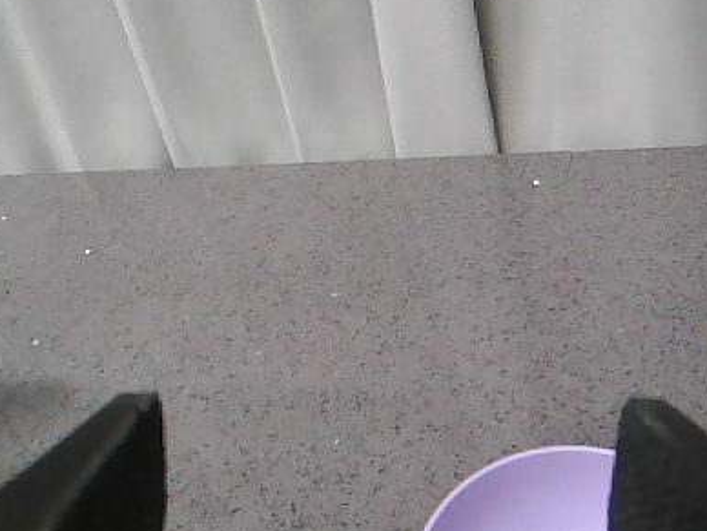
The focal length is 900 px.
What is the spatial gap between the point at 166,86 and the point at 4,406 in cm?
32.9

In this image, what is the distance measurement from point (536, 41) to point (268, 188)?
265mm

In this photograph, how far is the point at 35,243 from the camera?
2.686 feet

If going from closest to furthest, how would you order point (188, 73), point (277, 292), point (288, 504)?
point (288, 504), point (277, 292), point (188, 73)

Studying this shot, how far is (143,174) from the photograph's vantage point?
886 mm

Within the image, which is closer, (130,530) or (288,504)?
(130,530)

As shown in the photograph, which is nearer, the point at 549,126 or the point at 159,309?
the point at 159,309

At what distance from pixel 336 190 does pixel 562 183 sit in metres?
0.194

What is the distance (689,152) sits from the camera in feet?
2.314

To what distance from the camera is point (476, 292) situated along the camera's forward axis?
61.9 centimetres

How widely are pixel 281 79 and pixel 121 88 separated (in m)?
0.167

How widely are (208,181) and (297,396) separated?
0.330m

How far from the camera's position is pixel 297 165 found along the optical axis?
83.4 cm

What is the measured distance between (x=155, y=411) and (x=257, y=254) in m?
0.613

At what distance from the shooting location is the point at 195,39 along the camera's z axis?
31.55 inches

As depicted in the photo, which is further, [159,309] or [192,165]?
[192,165]

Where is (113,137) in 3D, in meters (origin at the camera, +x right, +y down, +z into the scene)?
(-0.233, -0.125, 0.892)

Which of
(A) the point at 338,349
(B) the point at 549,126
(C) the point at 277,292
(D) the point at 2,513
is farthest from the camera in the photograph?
(B) the point at 549,126

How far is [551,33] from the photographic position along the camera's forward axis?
28.21 inches

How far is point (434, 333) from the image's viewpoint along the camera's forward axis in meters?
0.595

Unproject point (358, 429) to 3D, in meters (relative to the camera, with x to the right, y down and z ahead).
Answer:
(0.003, 0.097, 0.538)

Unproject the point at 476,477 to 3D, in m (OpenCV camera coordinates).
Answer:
(0.055, 0.095, 0.408)

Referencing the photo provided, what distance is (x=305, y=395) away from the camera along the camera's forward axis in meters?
0.575
